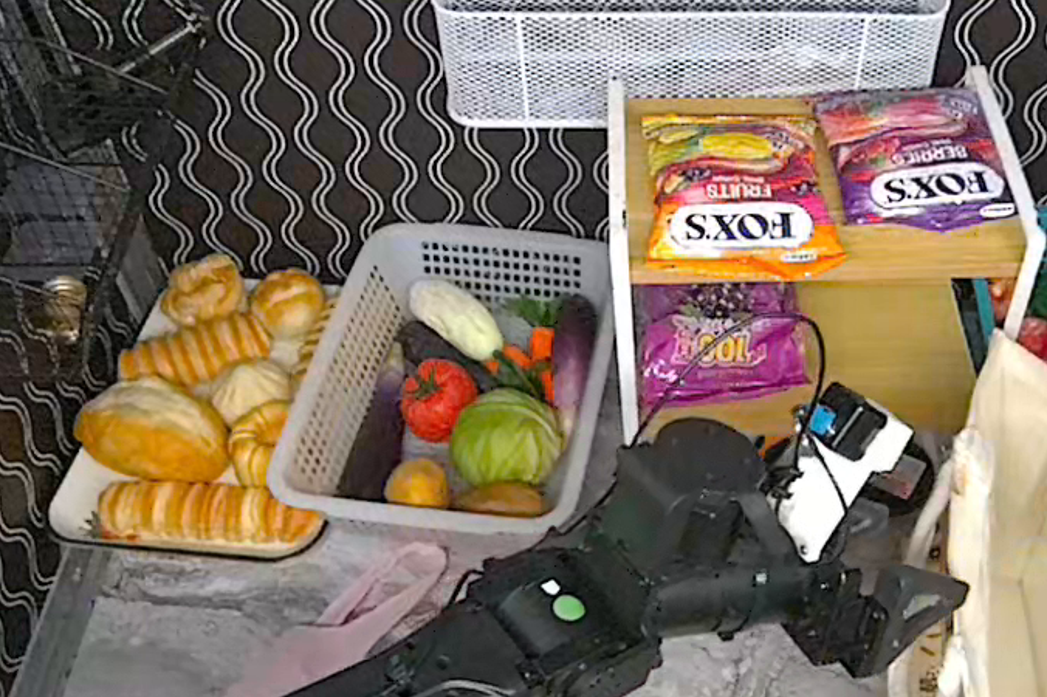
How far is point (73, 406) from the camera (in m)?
1.081
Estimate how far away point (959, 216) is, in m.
0.801
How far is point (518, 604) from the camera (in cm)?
56.2
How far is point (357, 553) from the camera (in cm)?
104.4
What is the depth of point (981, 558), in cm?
74.5
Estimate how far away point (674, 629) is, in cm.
61.5
